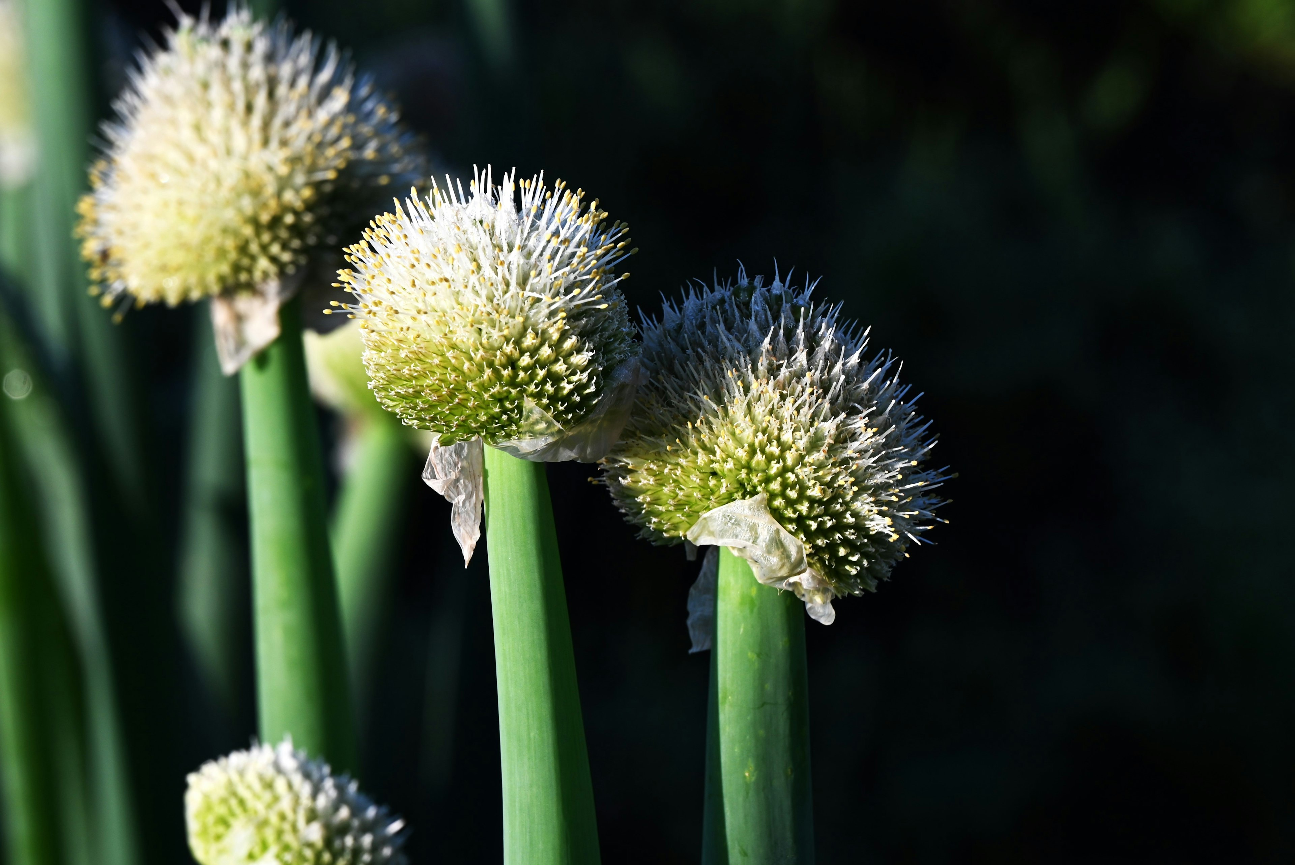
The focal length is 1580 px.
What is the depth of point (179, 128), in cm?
28.7
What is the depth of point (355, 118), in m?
0.292
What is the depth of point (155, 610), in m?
0.365
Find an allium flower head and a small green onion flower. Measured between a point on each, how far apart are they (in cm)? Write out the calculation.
Allium flower head: at (234, 162), depth ≈ 28.1 cm
Small green onion flower: at (497, 328), depth ≈ 21.8 cm
Gap in the image plane ≈ 6.2 cm
Depth gap = 28.1 - 21.8 = 6.3 cm
Straight-line distance = sqrt(gap in the image plane^2 + depth gap^2) = sqrt(6.2^2 + 6.3^2) = 8.8 cm
